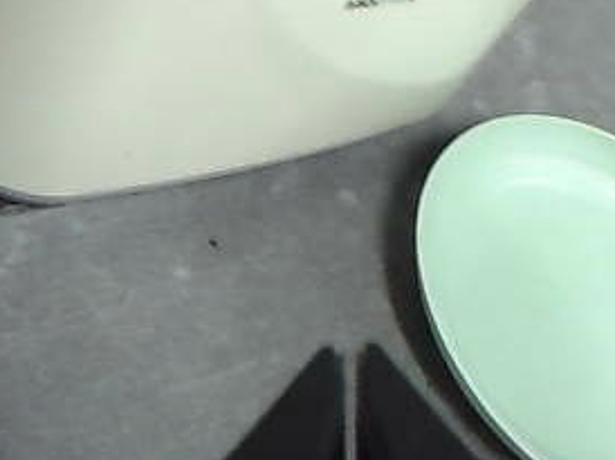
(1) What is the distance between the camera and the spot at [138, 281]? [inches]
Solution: Around 15.7 in.
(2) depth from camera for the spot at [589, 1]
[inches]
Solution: 24.9 in, roughly.
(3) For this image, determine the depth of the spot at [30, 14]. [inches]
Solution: It's 11.9 in away.
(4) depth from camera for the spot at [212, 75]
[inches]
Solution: Somewhere near 13.5 in.
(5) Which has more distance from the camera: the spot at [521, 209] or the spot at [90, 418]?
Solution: The spot at [521, 209] is further away.
